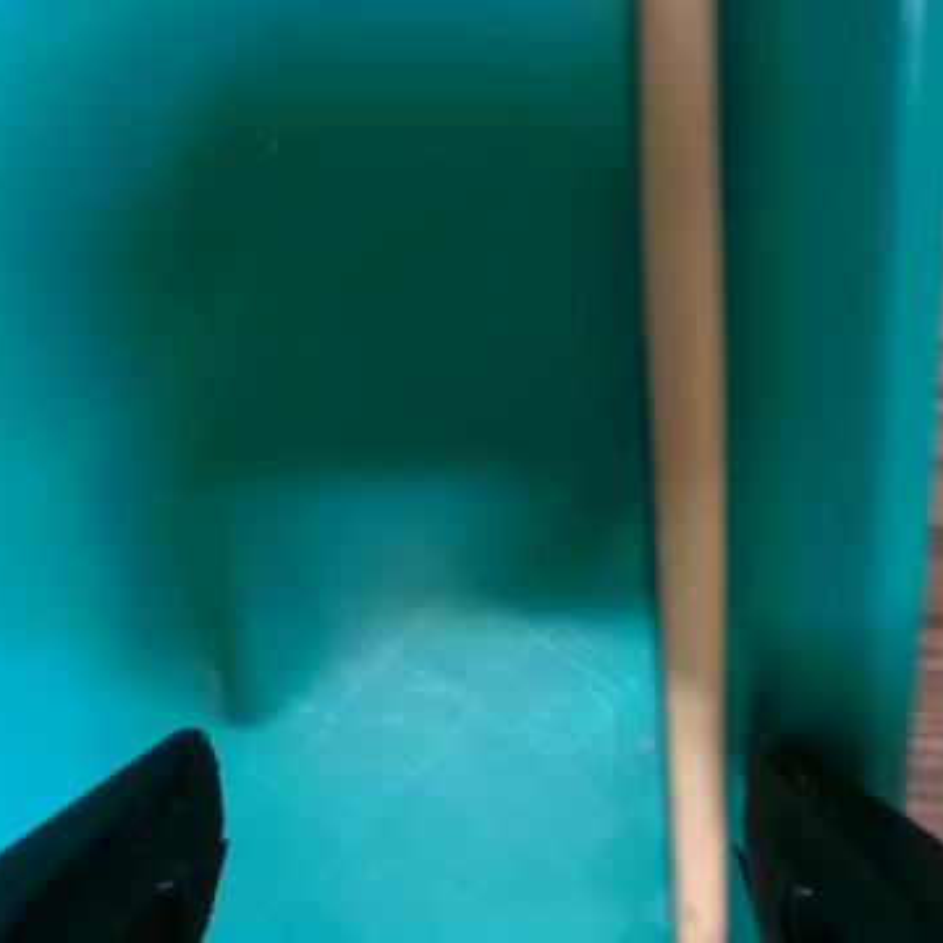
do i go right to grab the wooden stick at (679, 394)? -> Yes.
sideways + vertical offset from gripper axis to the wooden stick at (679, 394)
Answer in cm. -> 2.1 centimetres to the right, 4.1 centimetres up.
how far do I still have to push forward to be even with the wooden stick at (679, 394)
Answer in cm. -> 1.3 centimetres.
